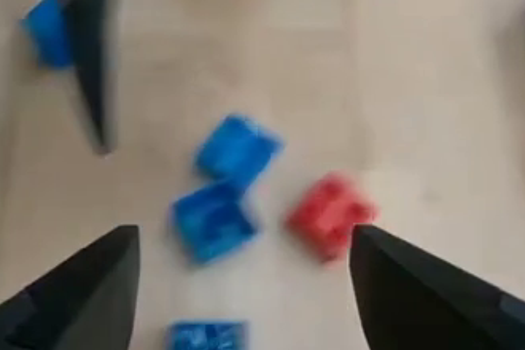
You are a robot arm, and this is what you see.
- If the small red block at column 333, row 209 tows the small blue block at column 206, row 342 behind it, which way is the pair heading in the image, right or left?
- Right
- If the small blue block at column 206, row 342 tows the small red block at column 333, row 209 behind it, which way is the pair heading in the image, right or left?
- Left
